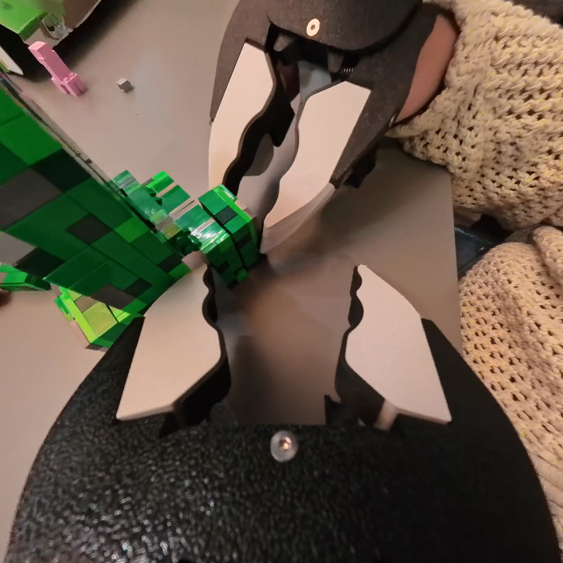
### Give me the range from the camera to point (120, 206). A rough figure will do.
It's 0.07 m away.

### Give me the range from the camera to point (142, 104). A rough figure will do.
It's 0.25 m away.

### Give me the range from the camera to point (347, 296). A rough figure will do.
It's 0.15 m away.

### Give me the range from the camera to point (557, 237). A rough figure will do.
It's 0.19 m away.

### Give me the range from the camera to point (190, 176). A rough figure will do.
It's 0.20 m away.

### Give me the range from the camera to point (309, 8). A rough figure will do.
It's 0.10 m away.

